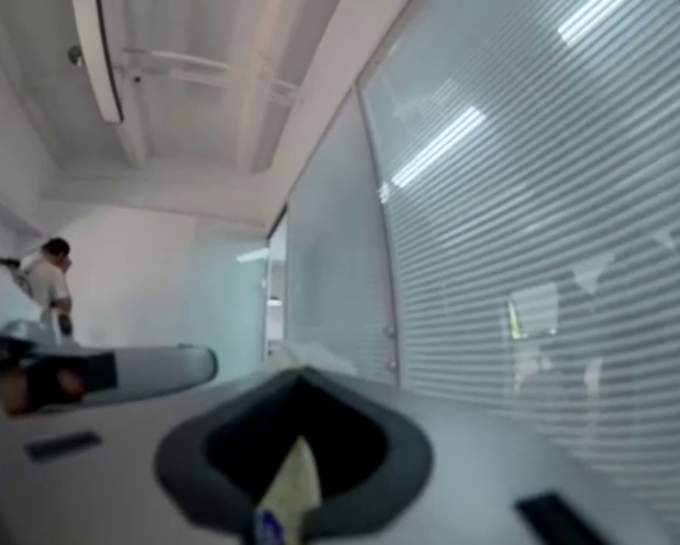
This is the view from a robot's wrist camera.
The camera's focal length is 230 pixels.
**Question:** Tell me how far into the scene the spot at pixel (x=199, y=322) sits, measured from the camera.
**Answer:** 194 cm

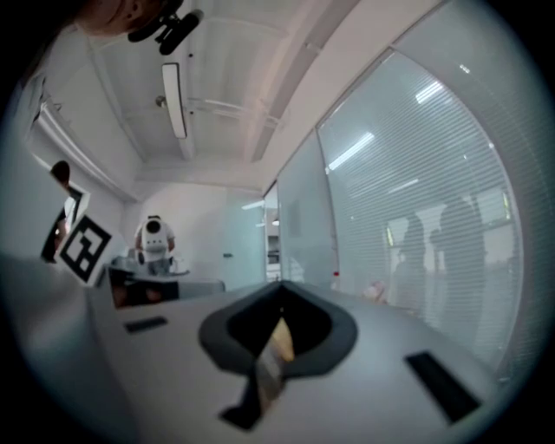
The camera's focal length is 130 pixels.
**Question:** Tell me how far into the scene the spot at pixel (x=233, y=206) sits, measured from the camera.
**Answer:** 262 cm

